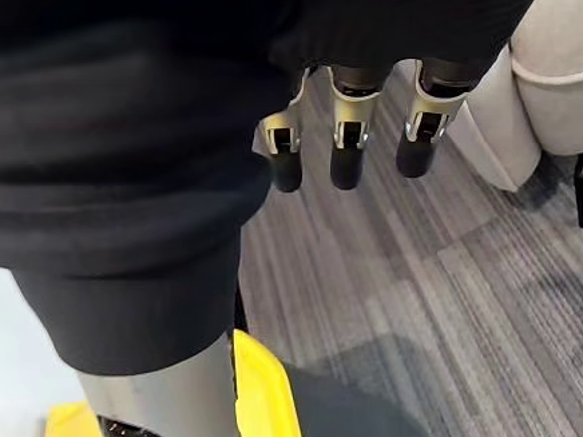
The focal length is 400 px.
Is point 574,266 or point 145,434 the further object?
point 574,266

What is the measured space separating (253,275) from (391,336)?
358 mm

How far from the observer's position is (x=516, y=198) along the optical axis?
0.627m

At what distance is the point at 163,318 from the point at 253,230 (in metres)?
0.897

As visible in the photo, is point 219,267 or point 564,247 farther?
point 564,247

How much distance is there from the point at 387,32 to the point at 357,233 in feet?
2.350

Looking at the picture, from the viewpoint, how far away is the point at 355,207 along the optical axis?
806mm

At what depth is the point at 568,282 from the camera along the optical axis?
534 millimetres

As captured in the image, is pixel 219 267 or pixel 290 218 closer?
pixel 219 267

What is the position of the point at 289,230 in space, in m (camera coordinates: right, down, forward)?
(-0.005, 0.027, 0.885)

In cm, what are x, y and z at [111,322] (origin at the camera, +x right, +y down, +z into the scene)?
(-2.8, 1.6, 6.1)

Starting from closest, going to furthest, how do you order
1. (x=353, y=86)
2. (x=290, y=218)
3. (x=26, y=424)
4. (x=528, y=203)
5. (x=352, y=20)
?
(x=352, y=20)
(x=353, y=86)
(x=26, y=424)
(x=528, y=203)
(x=290, y=218)

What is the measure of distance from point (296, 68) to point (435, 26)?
0.086 ft

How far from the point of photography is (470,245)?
0.636 meters

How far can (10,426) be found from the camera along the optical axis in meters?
0.410

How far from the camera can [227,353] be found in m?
0.075

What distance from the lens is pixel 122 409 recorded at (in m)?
0.068

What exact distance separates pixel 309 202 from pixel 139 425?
82.5 centimetres

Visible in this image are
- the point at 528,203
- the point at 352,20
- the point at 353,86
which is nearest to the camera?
the point at 352,20

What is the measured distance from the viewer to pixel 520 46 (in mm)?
319

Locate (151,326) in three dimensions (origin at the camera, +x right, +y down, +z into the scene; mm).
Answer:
(-22, 17, 62)

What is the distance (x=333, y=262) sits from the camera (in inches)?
30.61
